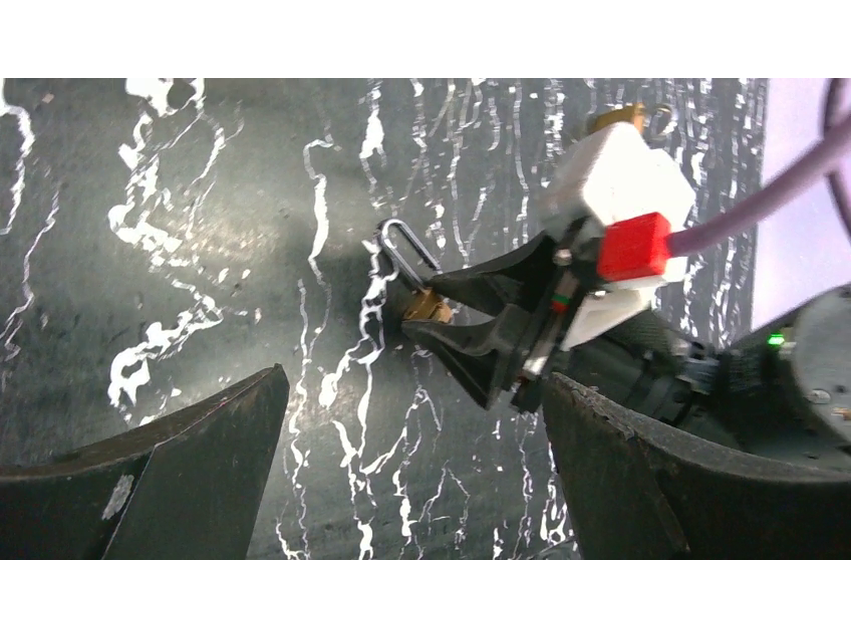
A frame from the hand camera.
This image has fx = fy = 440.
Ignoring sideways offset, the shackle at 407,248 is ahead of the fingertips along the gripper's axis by 14.8 centimetres.
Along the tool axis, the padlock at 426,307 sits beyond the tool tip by 11.6 centimetres.
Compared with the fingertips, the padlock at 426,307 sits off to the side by 0.9 centimetres right.
